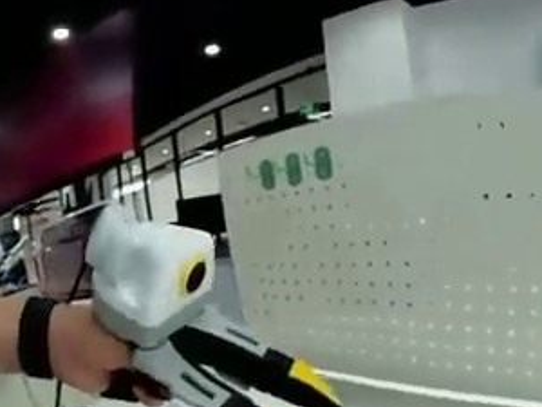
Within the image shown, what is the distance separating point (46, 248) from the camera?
3.215ft

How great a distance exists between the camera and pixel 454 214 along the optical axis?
38.8 cm

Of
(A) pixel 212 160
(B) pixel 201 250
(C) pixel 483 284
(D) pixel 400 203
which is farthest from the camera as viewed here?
(A) pixel 212 160

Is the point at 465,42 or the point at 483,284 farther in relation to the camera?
the point at 465,42

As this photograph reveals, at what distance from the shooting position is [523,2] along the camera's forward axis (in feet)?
7.159

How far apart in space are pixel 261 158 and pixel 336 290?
9.03 inches

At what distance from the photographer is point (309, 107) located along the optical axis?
13.508 feet

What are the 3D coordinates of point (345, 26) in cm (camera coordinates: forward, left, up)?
(291.6, -51.8, 150.5)

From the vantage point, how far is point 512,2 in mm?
2238

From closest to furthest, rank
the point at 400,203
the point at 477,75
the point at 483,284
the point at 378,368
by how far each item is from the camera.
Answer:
the point at 483,284 → the point at 400,203 → the point at 378,368 → the point at 477,75

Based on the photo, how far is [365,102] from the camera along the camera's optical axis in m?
2.835

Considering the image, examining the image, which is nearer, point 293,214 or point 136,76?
point 293,214

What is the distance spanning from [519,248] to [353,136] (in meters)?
0.241

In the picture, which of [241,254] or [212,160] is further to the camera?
[212,160]

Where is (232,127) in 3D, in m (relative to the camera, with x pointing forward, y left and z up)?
(4.918, 0.528, 0.995)

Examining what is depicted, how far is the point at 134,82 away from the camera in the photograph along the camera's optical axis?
74.0 cm

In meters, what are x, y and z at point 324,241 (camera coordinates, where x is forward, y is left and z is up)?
(0.517, -0.073, -0.052)

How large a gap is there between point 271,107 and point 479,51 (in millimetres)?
2510

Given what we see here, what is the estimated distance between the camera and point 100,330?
0.231 meters

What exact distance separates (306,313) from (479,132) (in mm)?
357

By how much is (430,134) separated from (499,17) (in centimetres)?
279.3

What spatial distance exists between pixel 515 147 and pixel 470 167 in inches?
2.18

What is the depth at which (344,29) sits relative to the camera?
2.927 m
